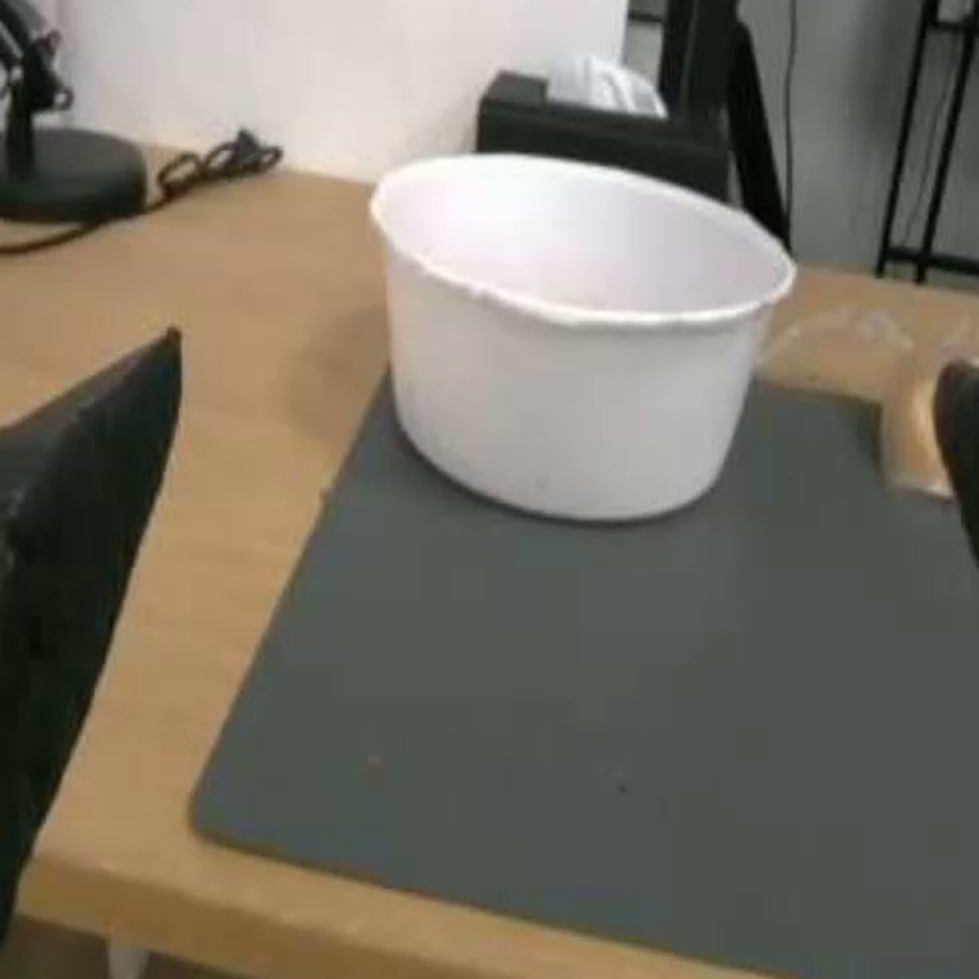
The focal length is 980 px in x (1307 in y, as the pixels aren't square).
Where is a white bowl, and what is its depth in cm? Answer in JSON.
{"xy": [636, 273], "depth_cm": 61.5}
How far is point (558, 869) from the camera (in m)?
0.327
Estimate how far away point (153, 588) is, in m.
0.422
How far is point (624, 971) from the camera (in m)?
0.302
